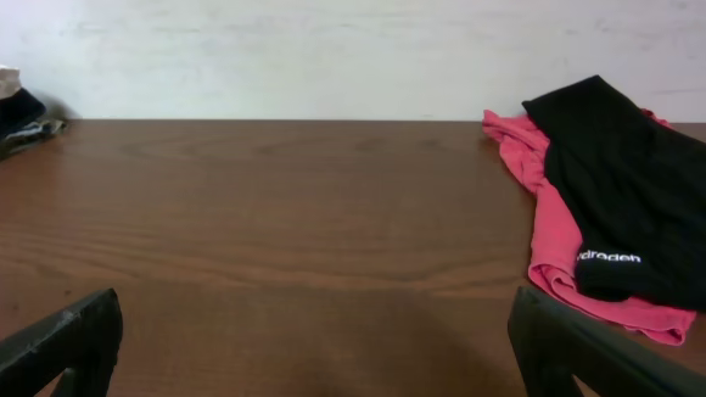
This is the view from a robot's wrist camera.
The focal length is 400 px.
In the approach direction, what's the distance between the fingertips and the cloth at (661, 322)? around 135 mm
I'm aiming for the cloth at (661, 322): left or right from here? right
